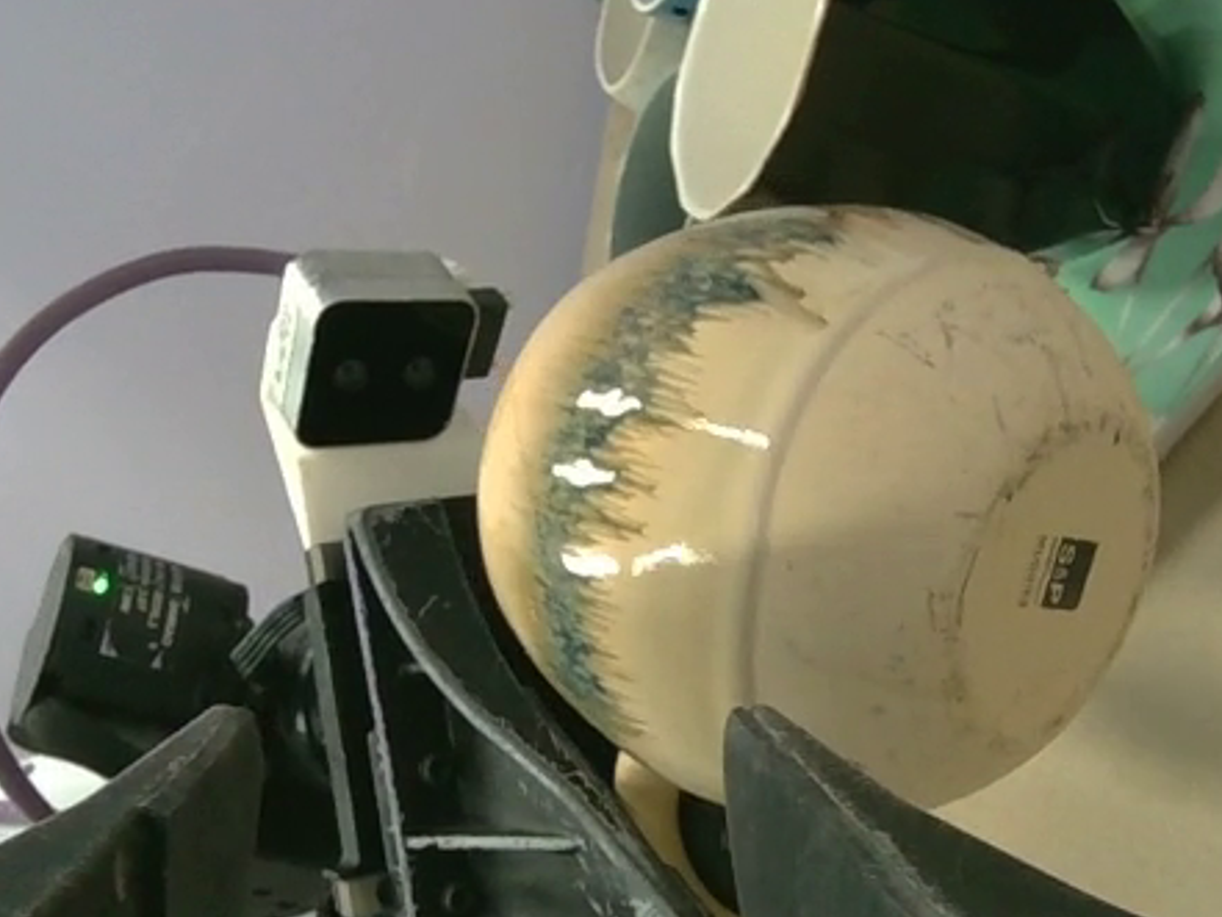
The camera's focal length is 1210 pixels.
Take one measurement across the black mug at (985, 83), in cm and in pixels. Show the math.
Physical span ≈ 12.6 cm
Endpoints: (685, 55), (1182, 102)
Span in the image = √((1182 − 685)² + (102 − 55)²) = 499 px
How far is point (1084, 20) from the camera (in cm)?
28.6
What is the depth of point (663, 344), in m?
0.169
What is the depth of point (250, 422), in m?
0.791
